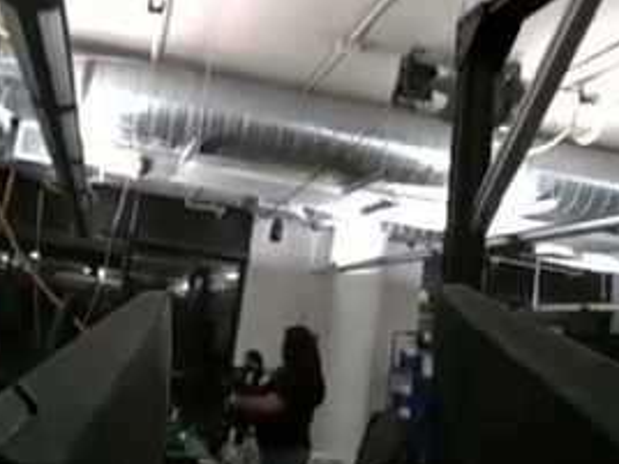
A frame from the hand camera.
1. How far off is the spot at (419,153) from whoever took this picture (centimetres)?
Around 500.1 cm.
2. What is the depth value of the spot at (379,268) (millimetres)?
Around 6139 mm.
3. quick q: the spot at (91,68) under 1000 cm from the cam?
Yep.
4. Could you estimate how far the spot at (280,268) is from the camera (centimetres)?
Around 604.8 cm.
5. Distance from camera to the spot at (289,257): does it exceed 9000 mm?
Nope.
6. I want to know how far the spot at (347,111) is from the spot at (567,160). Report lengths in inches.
Around 56.6 in.
